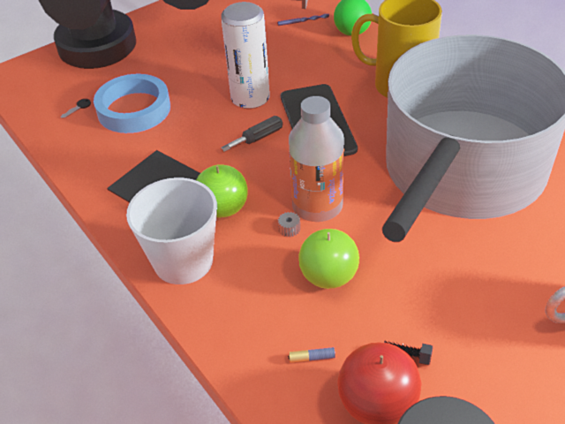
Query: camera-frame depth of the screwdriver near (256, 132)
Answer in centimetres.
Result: 93.7 cm
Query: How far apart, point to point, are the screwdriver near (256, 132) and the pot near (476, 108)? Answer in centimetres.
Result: 28.6 cm
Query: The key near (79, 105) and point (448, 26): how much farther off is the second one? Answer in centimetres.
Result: 133.0 cm
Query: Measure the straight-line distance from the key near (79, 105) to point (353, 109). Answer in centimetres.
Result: 37.3 cm
